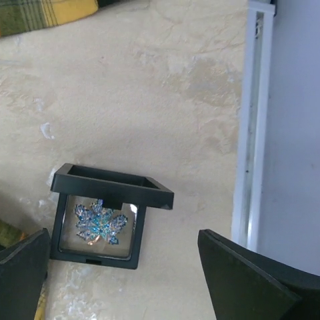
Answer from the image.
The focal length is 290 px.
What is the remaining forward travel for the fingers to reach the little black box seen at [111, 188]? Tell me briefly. Roughly 24 mm.
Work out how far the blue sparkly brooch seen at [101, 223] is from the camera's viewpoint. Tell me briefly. Depth: 230 mm.
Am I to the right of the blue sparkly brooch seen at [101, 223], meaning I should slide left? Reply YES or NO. YES
